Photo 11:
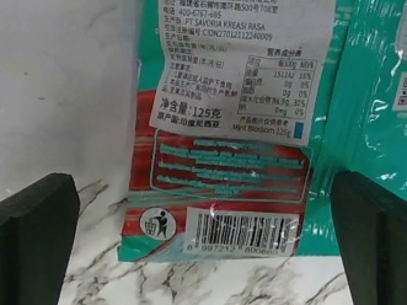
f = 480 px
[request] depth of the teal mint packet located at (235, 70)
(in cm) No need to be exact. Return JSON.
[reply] {"estimate_cm": 14}
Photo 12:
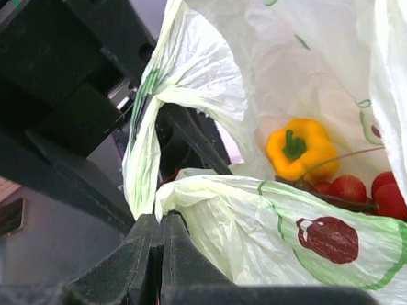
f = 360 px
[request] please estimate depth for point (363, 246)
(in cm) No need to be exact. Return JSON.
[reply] {"estimate_cm": 15}
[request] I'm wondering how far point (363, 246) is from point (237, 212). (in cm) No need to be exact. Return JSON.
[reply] {"estimate_cm": 5}
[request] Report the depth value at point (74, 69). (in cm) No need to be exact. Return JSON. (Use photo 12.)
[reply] {"estimate_cm": 17}
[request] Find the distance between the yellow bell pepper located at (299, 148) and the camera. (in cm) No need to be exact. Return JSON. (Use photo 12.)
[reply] {"estimate_cm": 41}
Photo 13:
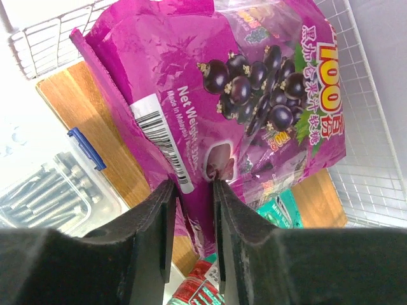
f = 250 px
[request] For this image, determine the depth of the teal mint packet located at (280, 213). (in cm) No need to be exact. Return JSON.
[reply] {"estimate_cm": 22}
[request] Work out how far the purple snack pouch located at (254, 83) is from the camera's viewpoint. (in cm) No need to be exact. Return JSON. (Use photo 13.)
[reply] {"estimate_cm": 13}
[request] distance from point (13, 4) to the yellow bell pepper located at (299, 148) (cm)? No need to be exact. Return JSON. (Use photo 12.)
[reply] {"estimate_cm": 33}
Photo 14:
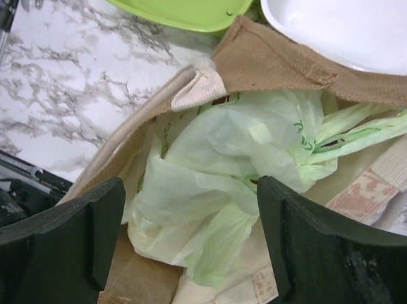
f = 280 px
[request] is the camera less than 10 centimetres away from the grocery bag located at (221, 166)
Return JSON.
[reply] {"estimate": false}
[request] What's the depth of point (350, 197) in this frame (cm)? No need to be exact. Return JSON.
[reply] {"estimate_cm": 22}
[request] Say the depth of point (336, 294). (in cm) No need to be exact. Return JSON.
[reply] {"estimate_cm": 7}
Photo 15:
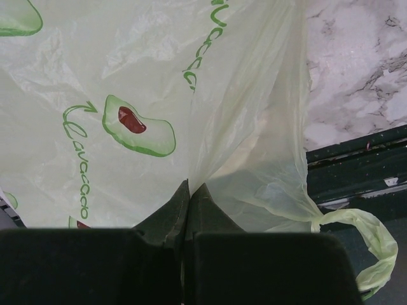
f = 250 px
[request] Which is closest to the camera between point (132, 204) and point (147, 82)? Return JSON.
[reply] {"estimate": "point (147, 82)"}
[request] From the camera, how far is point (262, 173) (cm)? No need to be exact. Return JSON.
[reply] {"estimate_cm": 30}
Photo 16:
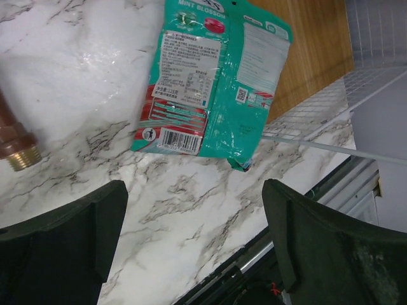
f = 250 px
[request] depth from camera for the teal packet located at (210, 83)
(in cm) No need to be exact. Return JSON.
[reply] {"estimate_cm": 22}
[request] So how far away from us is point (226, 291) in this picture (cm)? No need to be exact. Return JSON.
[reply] {"estimate_cm": 32}
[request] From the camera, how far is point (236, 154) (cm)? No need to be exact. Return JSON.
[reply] {"estimate_cm": 24}
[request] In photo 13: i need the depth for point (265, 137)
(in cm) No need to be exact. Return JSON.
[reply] {"estimate_cm": 15}
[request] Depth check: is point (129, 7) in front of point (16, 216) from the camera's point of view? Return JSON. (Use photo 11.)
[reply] {"estimate": false}
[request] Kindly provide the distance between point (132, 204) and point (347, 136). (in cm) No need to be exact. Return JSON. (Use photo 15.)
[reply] {"estimate_cm": 29}
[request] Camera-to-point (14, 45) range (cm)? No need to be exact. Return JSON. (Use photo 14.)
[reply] {"estimate_cm": 57}
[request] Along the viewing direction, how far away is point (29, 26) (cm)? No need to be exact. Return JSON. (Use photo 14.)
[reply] {"estimate_cm": 56}
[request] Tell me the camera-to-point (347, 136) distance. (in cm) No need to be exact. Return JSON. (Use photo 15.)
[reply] {"estimate_cm": 32}
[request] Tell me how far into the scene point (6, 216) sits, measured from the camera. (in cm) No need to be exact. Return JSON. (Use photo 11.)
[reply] {"estimate_cm": 11}
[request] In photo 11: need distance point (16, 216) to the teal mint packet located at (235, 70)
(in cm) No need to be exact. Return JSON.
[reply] {"estimate_cm": 7}
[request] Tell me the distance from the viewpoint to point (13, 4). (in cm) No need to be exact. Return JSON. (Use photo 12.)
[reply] {"estimate_cm": 14}
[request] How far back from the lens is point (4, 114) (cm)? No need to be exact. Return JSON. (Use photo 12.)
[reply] {"estimate_cm": 16}
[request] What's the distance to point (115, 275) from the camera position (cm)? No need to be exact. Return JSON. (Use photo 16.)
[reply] {"estimate_cm": 25}
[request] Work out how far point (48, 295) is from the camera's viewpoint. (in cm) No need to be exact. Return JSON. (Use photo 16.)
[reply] {"estimate_cm": 8}
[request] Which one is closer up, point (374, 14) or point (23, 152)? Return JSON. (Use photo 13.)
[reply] {"estimate": "point (23, 152)"}
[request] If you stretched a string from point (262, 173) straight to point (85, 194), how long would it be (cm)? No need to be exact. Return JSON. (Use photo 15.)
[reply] {"estimate_cm": 23}
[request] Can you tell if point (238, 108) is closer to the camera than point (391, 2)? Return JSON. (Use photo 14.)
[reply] {"estimate": true}
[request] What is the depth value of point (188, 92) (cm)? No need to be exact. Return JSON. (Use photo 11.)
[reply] {"estimate_cm": 14}
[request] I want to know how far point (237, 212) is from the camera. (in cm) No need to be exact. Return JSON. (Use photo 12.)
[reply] {"estimate_cm": 15}
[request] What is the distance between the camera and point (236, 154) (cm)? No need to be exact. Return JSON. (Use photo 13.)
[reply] {"estimate_cm": 14}
